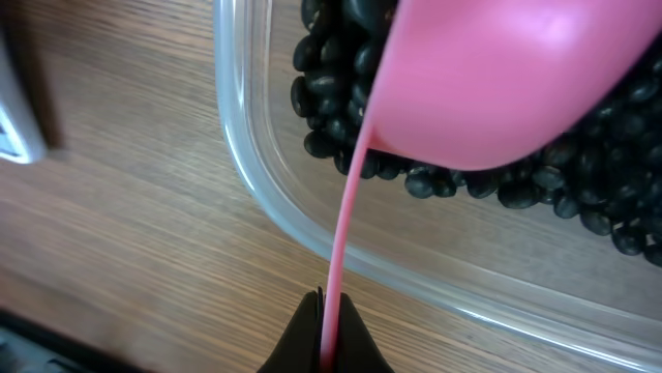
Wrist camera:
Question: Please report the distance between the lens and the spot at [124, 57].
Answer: Roughly 6.7 in from the viewpoint.

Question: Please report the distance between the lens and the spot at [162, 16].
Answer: Roughly 6.0 in from the viewpoint.

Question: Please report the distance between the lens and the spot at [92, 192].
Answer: Roughly 9.1 in from the viewpoint.

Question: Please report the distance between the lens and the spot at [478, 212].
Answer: Roughly 6.0 in from the viewpoint.

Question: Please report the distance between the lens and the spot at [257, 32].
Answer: Roughly 5.6 in from the viewpoint.

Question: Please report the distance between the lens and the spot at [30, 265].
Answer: Roughly 12.5 in from the viewpoint.

